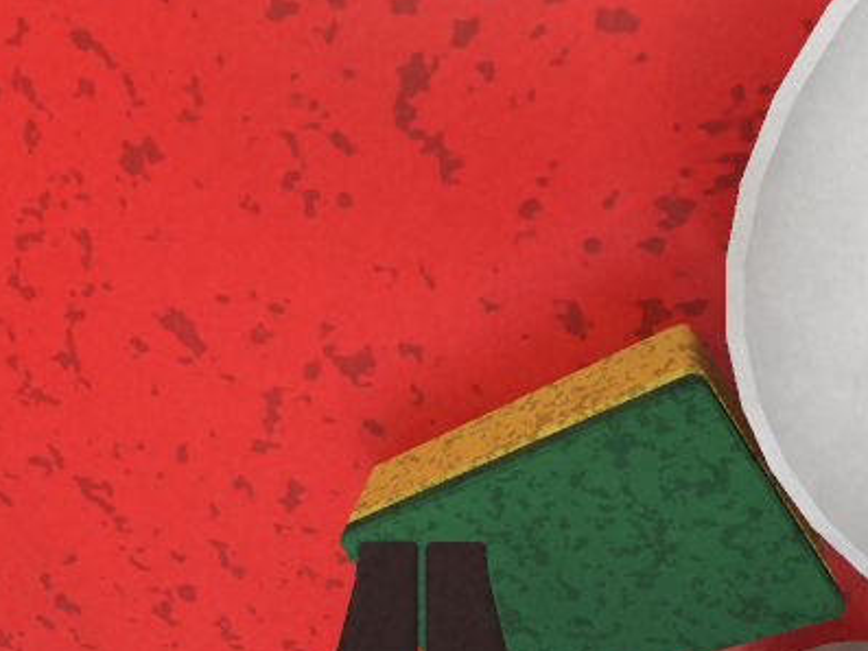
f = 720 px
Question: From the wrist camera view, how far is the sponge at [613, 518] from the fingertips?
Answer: 5.3 cm.

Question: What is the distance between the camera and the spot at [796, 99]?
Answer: 11.4 cm.

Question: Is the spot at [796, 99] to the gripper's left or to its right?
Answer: Right.

